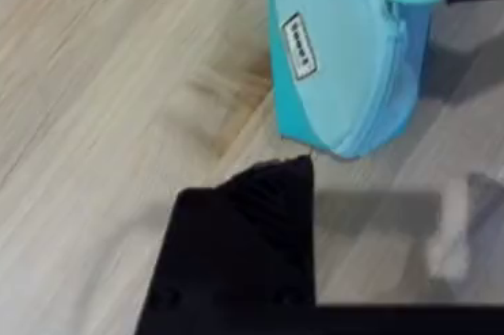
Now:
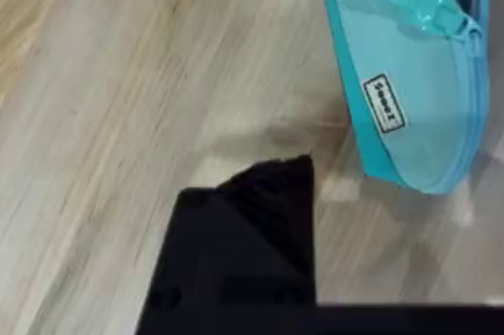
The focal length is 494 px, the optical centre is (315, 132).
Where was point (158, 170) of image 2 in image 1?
[50, 92]
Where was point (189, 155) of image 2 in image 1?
[90, 82]
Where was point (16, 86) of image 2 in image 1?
out of view
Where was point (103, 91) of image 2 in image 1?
out of view
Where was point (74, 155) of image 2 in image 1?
out of view
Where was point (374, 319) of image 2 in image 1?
on the gripper
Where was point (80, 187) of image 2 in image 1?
out of view
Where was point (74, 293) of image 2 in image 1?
out of view
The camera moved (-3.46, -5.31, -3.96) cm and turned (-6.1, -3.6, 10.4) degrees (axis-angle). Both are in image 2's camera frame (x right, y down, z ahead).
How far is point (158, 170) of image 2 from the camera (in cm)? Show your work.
Match in image 1: (50, 92)
Lens distortion: small
With the camera's turn undone = (50, 92) rotated by (6.1, 3.6, -10.4) degrees = (79, 86)
Disparity in y = 86 - 170 = -84 px
Pixels from centre = 86 - 132 = -46 px
Depth = (focal length * move down - pixels from centre * move ahead) / disparity = (494 * (-5.31) - (-46) * (-3.96)) / (-84) = (-2623.14 - 182.16) / (-84) = -2805.3 / (-84) = 33.4 cm
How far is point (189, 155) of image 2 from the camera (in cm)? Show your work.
Match in image 1: (90, 82)
Lens distortion: small
With the camera's turn undone = (90, 82) rotated by (6.1, 3.6, -10.4) degrees = (114, 69)
Disparity in y = 69 - 155 = -86 px
Pixels from centre = 69 - 132 = -63 px
Depth = (focal length * move down - pixels from centre * move ahead) / disparity = (494 * (-5.31) - (-63) * (-3.96)) / (-86) = (-2623.14 - 249.48) / (-86) = -2872.62 / (-86) = 33.4 cm
